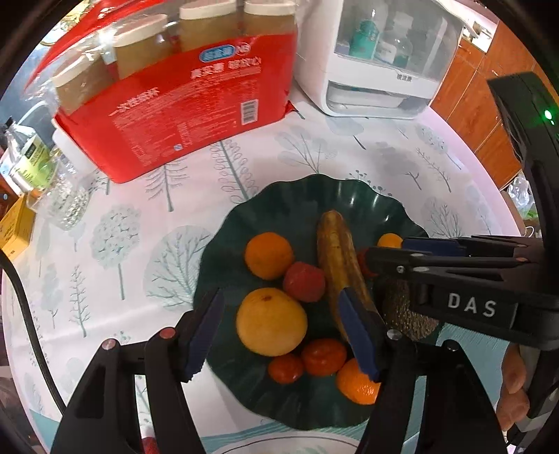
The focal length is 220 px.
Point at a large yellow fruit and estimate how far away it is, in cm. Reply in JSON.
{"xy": [271, 321], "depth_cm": 13.6}
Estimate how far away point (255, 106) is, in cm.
23.6
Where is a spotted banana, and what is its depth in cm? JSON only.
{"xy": [337, 258], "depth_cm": 16.5}
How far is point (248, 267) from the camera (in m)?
0.176
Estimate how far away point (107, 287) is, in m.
0.182
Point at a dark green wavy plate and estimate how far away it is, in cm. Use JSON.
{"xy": [307, 196], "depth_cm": 21.2}
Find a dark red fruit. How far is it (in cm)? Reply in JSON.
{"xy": [303, 282], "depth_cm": 15.3}
